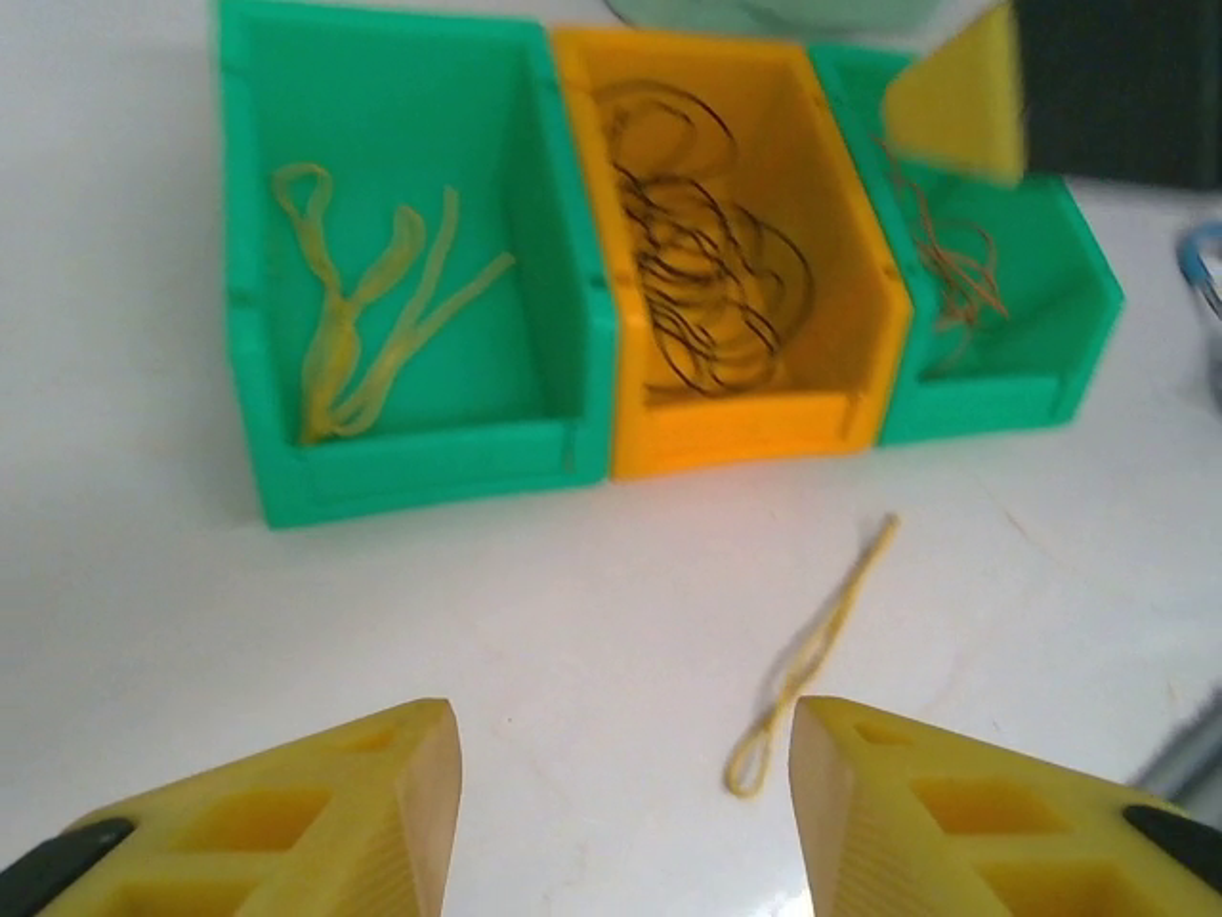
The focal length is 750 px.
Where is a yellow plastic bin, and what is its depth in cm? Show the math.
Position in the image: (783, 170)
Edges: (713, 39), (770, 457)
Apparent size = sqrt((770 - 713)**2 + (457 - 39)**2) = 422 px
Actual size ~ 18.1 cm
Distance = focal length * actual size / apparent size = 750 * 18.1 / 422 = 32.2 cm
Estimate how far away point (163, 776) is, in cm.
23.7
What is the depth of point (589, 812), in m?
0.268
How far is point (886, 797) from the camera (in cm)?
6.6
